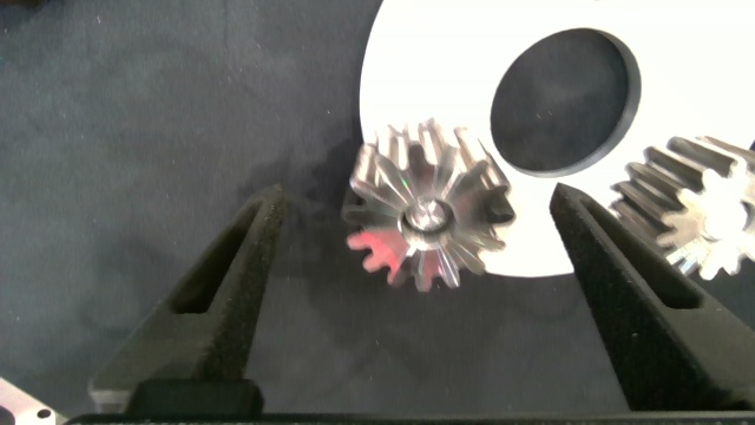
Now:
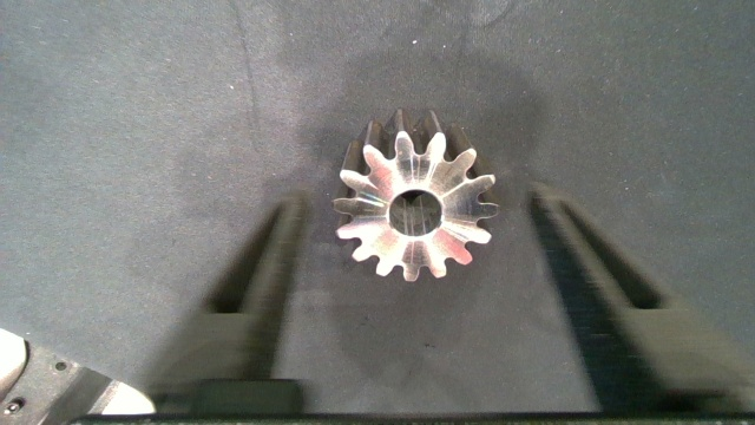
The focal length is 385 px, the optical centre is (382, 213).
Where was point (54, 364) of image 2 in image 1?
out of view
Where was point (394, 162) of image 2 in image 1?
moved
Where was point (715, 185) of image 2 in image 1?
out of view
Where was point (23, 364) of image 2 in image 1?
out of view
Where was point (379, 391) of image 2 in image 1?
out of view
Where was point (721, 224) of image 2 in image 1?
out of view
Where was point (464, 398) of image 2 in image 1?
out of view
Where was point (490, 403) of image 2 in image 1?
out of view
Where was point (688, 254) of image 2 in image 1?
out of view
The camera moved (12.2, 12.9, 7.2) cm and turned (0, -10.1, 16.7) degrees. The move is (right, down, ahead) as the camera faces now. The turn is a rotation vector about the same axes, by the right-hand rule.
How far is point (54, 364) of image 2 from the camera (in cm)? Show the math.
In image 1: out of view, so can't triangulate
Estimated depth: about 25.1 cm
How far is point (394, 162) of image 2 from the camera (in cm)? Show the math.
In image 1: it moved, so can't triangulate
Estimated depth: about 10.2 cm
